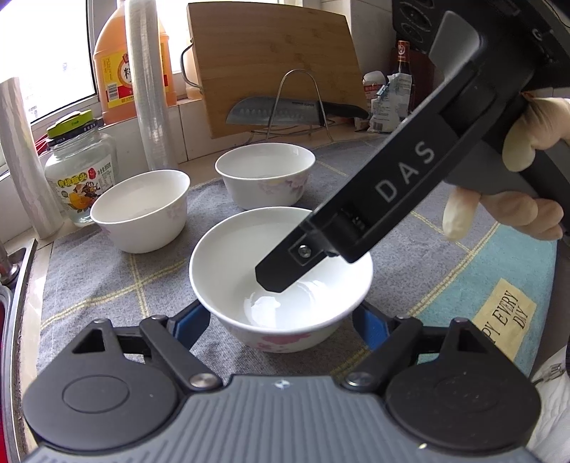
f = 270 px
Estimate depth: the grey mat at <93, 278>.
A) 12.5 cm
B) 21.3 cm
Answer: B)
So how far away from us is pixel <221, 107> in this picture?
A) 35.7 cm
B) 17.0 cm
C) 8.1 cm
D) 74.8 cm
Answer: A)
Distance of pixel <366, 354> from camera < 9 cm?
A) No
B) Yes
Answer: A)
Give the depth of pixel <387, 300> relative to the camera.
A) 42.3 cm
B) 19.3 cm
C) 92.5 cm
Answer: B)
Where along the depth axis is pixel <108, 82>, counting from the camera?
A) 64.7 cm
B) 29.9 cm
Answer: B)
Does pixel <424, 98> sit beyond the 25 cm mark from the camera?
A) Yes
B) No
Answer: A)
